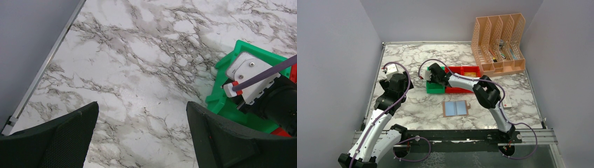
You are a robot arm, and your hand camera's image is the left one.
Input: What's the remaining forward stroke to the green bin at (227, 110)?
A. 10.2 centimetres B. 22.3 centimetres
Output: A
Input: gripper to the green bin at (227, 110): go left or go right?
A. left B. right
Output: B
